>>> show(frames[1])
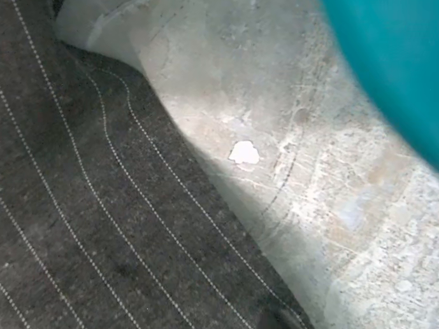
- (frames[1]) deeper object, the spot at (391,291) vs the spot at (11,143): The spot at (391,291).
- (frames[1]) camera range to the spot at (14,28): 11.1 cm.
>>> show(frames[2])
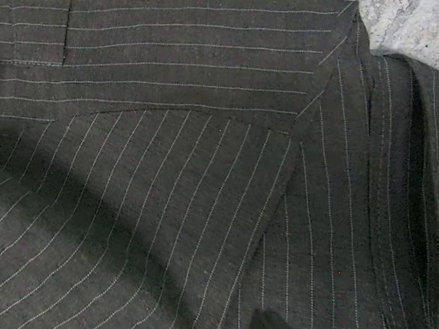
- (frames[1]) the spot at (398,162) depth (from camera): 15.7 cm.
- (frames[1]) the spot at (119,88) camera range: 13.0 cm.
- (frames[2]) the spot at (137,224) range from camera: 24.6 cm.
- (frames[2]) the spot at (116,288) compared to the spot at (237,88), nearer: The spot at (116,288).
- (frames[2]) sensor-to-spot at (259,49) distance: 26.9 cm.
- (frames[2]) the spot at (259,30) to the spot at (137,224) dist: 13.1 cm.
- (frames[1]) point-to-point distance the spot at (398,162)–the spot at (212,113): 5.9 cm.
